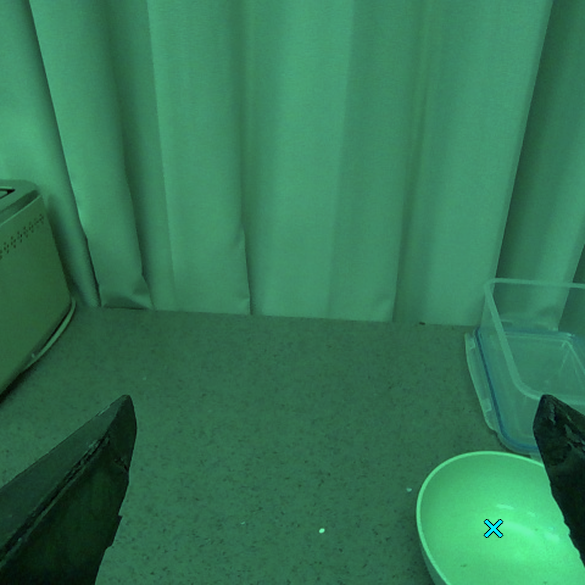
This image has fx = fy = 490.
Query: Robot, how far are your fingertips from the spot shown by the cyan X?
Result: 35.3 centimeters
